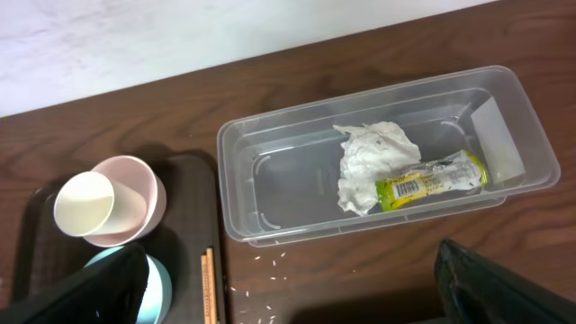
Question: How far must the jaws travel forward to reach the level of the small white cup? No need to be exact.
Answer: roughly 21 centimetres

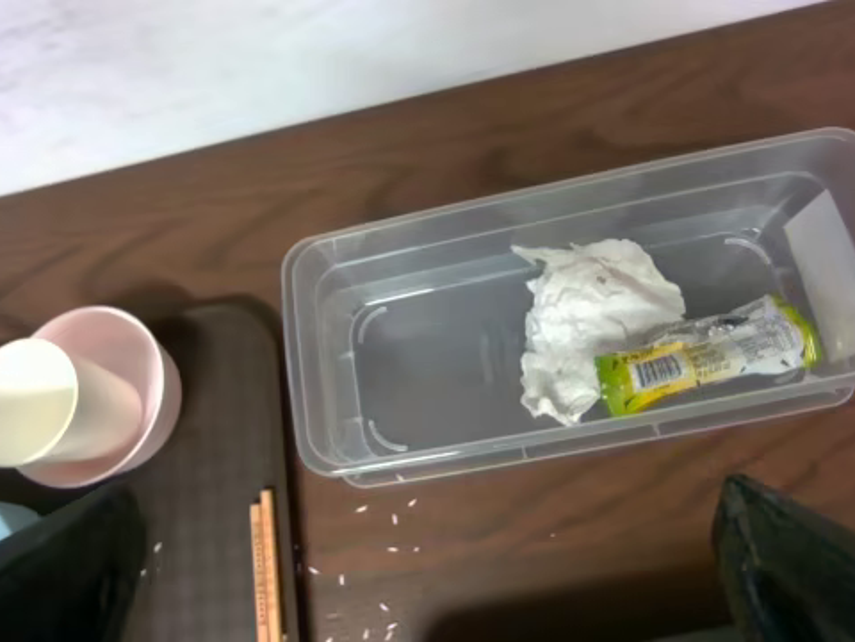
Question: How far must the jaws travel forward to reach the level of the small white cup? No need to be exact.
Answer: roughly 21 centimetres

